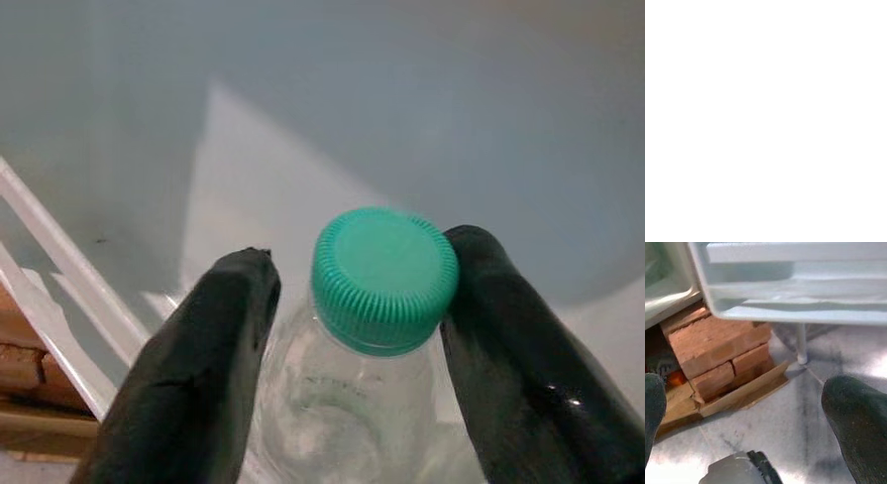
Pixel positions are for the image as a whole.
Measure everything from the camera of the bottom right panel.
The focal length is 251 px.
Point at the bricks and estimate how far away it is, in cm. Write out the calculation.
Position in the image: (716, 347)
Endpoints: (710, 316), (730, 359)
Size in the image = sqrt((730 - 710)^2 + (359 - 316)^2) = 47 px
Actual size ≈ 10.6 cm
Depth = focal length * actual size / size in the image = 251 * 10.6 / 47 = 56.6 cm
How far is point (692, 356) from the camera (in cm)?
51.6
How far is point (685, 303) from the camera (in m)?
0.547
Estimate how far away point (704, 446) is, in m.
0.620
